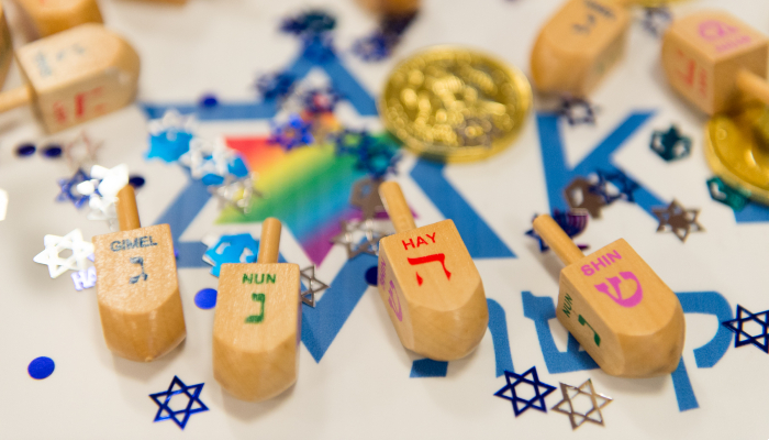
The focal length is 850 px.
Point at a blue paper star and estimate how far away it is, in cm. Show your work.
Location: (188, 408)
Endpoints: (155, 415), (202, 389)
Apparent size = √((202 − 155)² + (415 − 389)²) = 54 px
Physical size ≈ 1.2 cm
Depth = focal length × physical size / apparent size = 850 × 1.2 / 54 = 18.9 cm
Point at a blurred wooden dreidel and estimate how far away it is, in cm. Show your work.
Location: (257, 323)
Endpoints: (251, 400), (268, 218)
Apparent size = √((268 − 251)² + (400 − 218)²) = 183 px
Physical size ≈ 3.8 cm
Depth = focal length × physical size / apparent size = 850 × 3.8 / 183 = 17.7 cm
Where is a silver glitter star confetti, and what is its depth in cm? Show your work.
Location: (65, 245)
Endpoints: (32, 260), (92, 244)
Apparent size = √((92 − 32)² + (260 − 244)²) = 62 px
Physical size ≈ 1.5 cm
Depth = focal length × physical size / apparent size = 850 × 1.5 / 62 = 20.6 cm
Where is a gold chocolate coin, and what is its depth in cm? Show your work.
Location: (455, 103)
Endpoints: (379, 102), (531, 106)
Apparent size = √((531 − 379)² + (106 − 102)²) = 152 px
Physical size ≈ 4.1 cm
Depth = focal length × physical size / apparent size = 850 × 4.1 / 152 = 22.9 cm
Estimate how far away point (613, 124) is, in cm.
23.2
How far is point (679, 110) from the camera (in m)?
0.235
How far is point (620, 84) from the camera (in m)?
0.241
